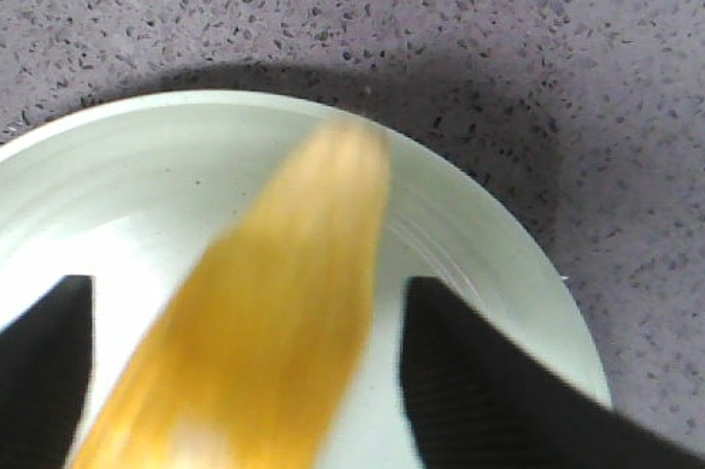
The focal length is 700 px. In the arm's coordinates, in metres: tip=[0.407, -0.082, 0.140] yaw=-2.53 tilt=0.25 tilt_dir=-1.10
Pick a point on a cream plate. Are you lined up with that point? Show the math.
Cream plate: pixel (117, 191)
Going straight down, the gripper lands at: (251, 307)
Offset right in the picture ≈ -0.030 m
Offset up in the picture ≈ 0.015 m
Picture right, in the arm's axes = (cos(yaw), sin(yaw)) = (cos(-2.53), sin(-2.53)) = (-0.819, -0.574)
Picture up, in the arm's axes = (-sin(yaw), cos(yaw)) = (0.574, -0.819)
Move = offset right × picture right + offset up × picture up = -0.030 × (-0.819, -0.574) + 0.015 × (0.574, -0.819) = (0.033, 0.005) m
Goal = tip + move = (0.407, -0.082) + (0.033, 0.005) = (0.440, -0.077) m
Length of the move = √(0.033² + 0.005²) = 0.033 m
Lined up (within 0.02 m)? 0.033 ≥ 0.02, so no
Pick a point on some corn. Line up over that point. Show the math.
Corn: pixel (212, 425)
Going straight down, the gripper lands at: (251, 307)
Offset right in the picture ≈ -0.007 m
Offset up in the picture ≈ -0.021 m
Picture right, in the arm's axes = (cos(yaw), sin(yaw)) = (cos(-2.53), sin(-2.53)) = (-0.819, -0.574)
Picture up, in the arm's axes = (-sin(yaw), cos(yaw)) = (0.574, -0.819)
Move = offset right × picture right + offset up × picture up = -0.007 × (-0.819, -0.574) + (-0.021) × (0.574, -0.819) = (-0.006, 0.021) m
Goal = tip + move = (0.407, -0.082) + (-0.006, 0.021) = (0.401, -0.061) m
Length of the move = √((-0.006)² + 0.021²) = 0.022 m
Already lined up (within 0.02 m)? 0.022 ≥ 0.02, so no
